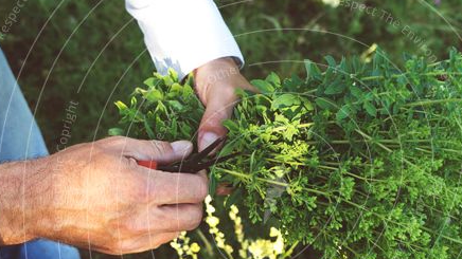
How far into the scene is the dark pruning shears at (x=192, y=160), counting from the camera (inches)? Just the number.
33.1
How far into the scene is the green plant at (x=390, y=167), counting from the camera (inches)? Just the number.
31.9
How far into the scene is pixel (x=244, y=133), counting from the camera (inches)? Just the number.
31.7
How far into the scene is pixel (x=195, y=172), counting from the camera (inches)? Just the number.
33.6
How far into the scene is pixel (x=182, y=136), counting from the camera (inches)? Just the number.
33.6
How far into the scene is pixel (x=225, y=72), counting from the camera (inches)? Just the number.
35.6
